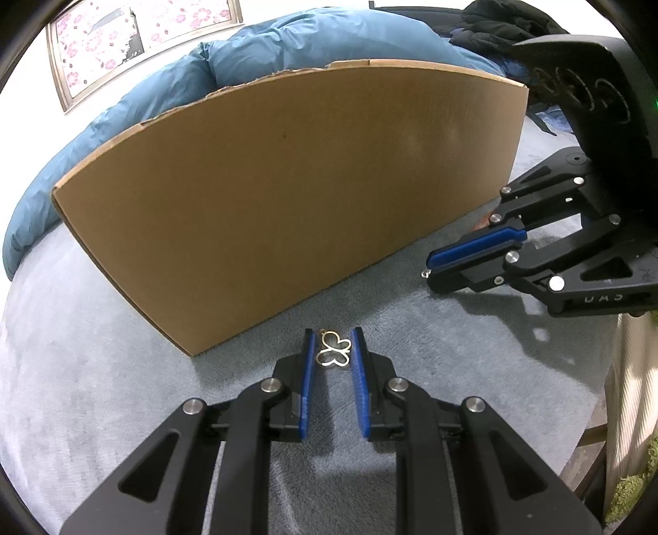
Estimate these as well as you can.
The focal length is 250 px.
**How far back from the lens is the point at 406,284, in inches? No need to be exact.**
Looking through the camera, the point at 406,284 is about 6 inches away.

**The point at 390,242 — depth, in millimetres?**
The point at 390,242 lies at roughly 146 millimetres from the camera.

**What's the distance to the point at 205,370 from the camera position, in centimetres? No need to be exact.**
The point at 205,370 appears at a camera distance of 12 centimetres.

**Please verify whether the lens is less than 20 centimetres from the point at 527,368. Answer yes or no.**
Yes

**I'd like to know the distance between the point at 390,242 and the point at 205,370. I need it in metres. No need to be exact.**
Measured point to point, the point at 390,242 and the point at 205,370 are 0.13 metres apart.

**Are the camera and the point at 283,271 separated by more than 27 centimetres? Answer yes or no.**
No

